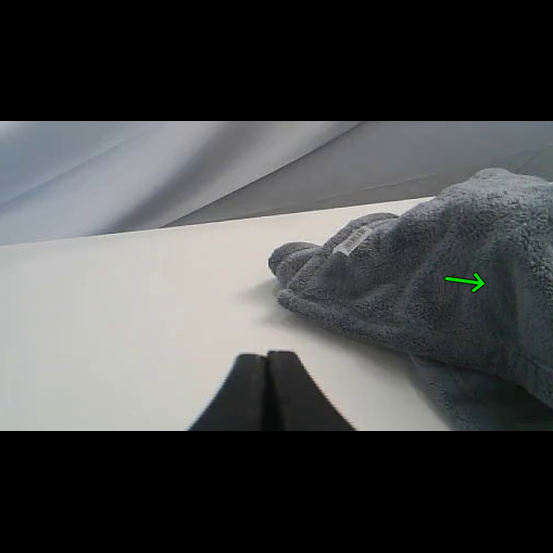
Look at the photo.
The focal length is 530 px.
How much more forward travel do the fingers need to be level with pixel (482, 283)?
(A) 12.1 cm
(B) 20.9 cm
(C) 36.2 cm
B
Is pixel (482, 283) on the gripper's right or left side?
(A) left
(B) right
B
